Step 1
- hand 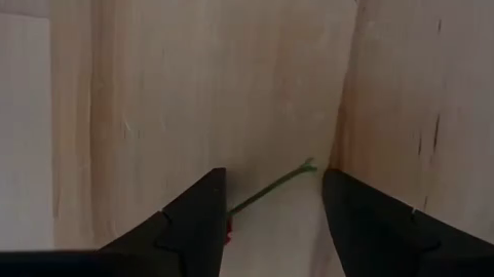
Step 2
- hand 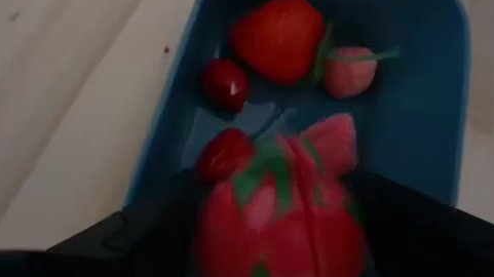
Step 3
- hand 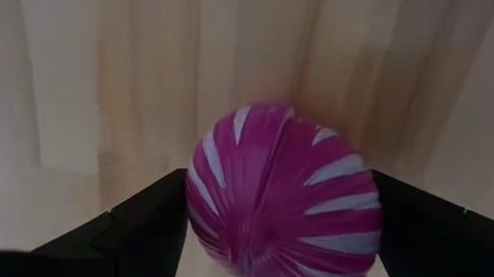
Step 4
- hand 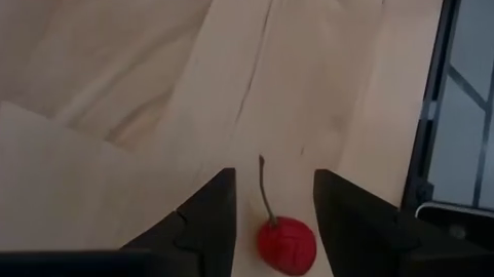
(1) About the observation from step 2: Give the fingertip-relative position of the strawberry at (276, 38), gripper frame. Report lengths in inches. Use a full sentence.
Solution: Relative to the jaws and in their own frame, the strawberry at (276, 38) is 0.1 in right, 1.7 in up and 1.8 in forward.
